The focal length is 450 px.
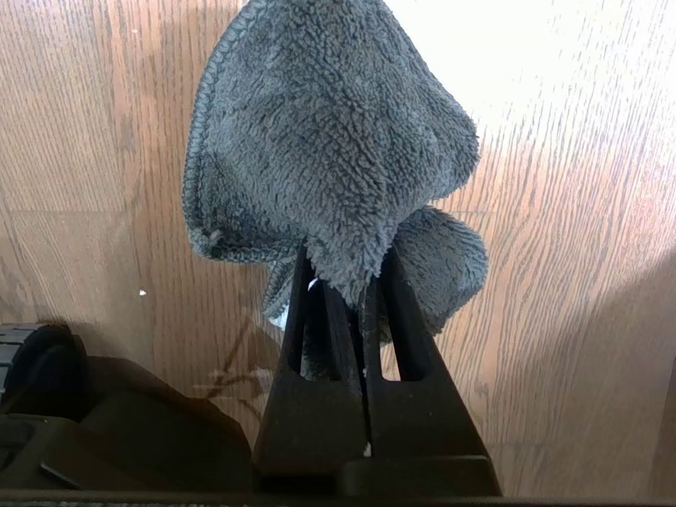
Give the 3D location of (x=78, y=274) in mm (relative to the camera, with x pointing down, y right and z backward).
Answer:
(24, -291, -487)

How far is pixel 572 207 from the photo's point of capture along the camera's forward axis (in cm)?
46.7

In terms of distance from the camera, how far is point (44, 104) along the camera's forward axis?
411 millimetres

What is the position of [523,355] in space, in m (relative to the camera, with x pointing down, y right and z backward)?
(0.117, 0.212, -0.539)

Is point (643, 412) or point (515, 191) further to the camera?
point (643, 412)

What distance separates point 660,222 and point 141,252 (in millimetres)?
534

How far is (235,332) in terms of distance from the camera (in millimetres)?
521

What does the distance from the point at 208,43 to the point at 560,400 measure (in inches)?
21.67

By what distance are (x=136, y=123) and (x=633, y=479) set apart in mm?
732

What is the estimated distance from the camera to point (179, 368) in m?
0.541

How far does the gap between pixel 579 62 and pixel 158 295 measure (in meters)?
0.474

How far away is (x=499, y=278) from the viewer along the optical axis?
500mm

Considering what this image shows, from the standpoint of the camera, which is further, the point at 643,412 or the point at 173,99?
the point at 643,412

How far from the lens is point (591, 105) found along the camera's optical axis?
42.8cm

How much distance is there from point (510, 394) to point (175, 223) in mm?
439

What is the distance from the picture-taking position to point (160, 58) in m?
0.398

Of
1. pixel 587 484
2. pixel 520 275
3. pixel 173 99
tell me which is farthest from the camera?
pixel 587 484

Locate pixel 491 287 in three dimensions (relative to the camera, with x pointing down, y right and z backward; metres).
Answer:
(0.037, 0.164, -0.505)

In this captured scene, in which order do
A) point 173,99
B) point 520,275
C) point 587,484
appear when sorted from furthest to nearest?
point 587,484 > point 520,275 > point 173,99

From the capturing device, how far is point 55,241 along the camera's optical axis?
0.471 m

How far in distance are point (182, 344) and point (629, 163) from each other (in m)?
0.507

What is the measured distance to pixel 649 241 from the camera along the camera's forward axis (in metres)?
0.481

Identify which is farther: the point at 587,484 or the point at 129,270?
the point at 587,484
